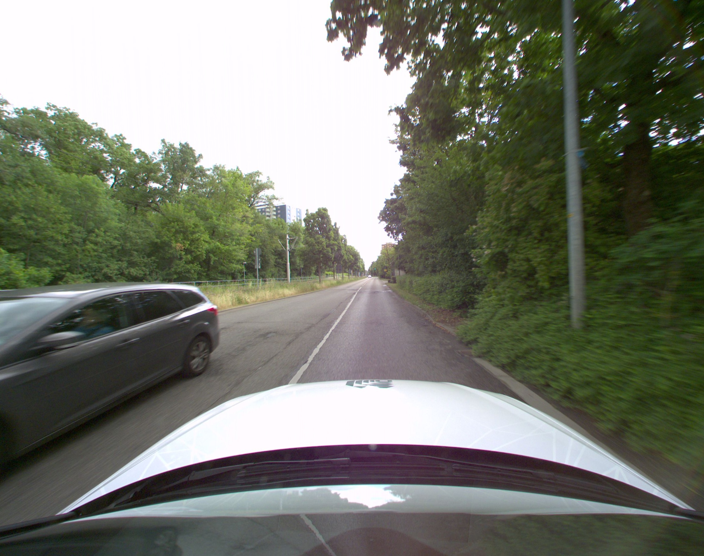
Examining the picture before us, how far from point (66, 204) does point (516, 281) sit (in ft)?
135

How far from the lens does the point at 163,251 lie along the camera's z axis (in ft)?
111

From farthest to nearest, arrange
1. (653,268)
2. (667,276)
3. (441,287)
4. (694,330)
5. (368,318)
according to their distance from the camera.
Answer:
(441,287)
(368,318)
(667,276)
(653,268)
(694,330)

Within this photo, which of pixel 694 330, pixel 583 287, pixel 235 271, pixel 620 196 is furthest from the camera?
pixel 235 271

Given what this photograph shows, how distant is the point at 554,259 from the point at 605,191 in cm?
205

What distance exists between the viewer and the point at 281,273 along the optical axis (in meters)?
63.6

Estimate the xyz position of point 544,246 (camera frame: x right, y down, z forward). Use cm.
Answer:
(360, -58, 510)

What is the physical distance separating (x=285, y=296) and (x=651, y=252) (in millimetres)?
19846

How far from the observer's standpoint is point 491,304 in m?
5.70

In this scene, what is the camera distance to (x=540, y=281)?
485 centimetres

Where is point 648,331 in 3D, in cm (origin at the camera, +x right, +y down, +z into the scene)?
(308, 55, 280)

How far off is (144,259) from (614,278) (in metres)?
42.6

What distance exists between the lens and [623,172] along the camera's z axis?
4.68 m

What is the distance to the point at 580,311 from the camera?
374cm

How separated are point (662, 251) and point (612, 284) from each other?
0.98 metres

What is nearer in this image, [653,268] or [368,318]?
[653,268]

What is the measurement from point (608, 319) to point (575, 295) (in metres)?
0.57

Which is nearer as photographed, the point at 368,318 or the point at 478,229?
the point at 478,229

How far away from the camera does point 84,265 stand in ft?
85.6

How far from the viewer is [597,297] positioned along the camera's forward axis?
372cm

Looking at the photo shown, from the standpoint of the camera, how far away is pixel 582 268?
466cm

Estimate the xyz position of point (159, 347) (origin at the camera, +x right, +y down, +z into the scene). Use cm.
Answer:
(-246, 88, 377)

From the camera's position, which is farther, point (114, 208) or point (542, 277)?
point (114, 208)
